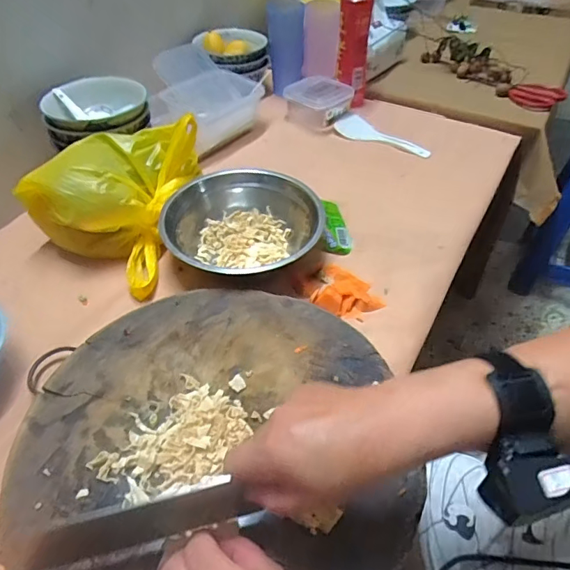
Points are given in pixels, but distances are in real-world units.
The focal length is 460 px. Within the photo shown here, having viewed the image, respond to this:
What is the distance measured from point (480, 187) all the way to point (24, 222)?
704 mm

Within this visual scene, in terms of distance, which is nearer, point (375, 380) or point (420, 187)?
point (375, 380)

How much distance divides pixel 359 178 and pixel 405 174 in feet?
0.266

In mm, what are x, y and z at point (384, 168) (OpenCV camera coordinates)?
(171, -199, 793)

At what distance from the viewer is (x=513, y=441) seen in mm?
288

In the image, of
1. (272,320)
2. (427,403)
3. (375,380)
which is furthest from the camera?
(272,320)

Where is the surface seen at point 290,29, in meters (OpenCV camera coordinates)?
(0.012, -0.498, 0.902)

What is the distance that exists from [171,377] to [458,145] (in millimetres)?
674

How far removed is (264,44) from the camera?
94.6 cm

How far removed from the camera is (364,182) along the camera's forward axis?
2.522 feet

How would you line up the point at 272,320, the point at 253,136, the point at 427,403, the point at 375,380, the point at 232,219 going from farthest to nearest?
the point at 253,136 → the point at 232,219 → the point at 272,320 → the point at 375,380 → the point at 427,403

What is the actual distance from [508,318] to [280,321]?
123.0 centimetres

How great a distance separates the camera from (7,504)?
0.387 m

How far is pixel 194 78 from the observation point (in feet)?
2.743

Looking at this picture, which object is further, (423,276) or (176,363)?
(423,276)

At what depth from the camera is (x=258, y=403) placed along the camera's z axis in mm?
447

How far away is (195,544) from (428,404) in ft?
0.602

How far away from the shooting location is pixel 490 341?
4.834 feet

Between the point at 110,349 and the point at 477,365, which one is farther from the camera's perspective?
the point at 110,349

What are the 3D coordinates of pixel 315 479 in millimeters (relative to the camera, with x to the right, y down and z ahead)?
(18, 116, 277)

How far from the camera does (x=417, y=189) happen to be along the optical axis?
2.487 ft

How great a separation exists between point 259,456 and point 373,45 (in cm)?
90.5

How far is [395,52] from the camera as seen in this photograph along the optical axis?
3.280 ft
